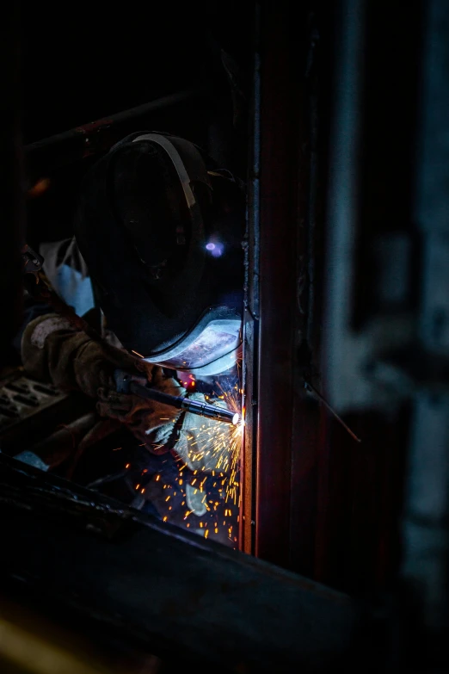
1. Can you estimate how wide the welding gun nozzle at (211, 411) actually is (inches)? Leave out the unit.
0.7
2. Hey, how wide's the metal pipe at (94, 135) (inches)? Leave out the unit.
1.8
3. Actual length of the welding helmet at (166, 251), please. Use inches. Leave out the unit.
11.6
